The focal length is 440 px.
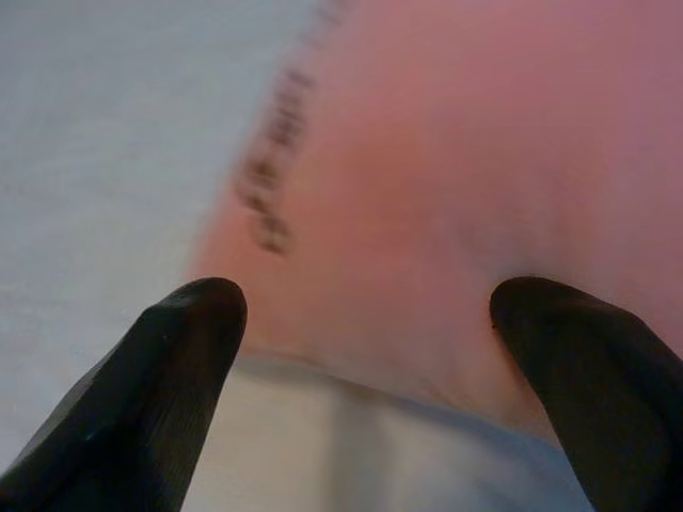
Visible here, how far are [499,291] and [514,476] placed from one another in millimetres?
82

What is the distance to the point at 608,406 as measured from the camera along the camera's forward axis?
0.222 ft

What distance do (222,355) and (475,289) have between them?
0.06m

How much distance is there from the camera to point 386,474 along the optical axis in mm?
163

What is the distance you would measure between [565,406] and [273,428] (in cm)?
13.3

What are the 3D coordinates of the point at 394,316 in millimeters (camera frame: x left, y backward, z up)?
(-14, -119, -16)

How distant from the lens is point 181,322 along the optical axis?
73 millimetres

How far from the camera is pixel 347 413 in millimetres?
173

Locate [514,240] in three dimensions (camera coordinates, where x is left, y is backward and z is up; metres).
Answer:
(-0.041, -0.105, 0.004)

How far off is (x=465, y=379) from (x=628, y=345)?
0.05 metres

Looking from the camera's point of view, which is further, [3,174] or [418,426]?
[3,174]

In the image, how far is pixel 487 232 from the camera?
0.11 meters

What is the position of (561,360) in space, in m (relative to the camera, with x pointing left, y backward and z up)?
(-0.040, -0.079, -0.019)

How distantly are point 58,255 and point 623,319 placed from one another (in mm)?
328

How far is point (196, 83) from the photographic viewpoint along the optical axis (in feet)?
1.24

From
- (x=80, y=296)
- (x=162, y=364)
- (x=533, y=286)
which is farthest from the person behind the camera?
(x=80, y=296)

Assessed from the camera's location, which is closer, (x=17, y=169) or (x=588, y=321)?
(x=588, y=321)

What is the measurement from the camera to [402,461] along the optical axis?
0.16m

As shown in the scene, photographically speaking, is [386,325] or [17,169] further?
[17,169]

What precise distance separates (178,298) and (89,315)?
0.681 ft

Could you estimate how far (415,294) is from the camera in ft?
0.38

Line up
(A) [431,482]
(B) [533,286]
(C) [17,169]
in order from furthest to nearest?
(C) [17,169] > (A) [431,482] > (B) [533,286]

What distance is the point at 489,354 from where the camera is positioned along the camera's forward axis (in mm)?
104
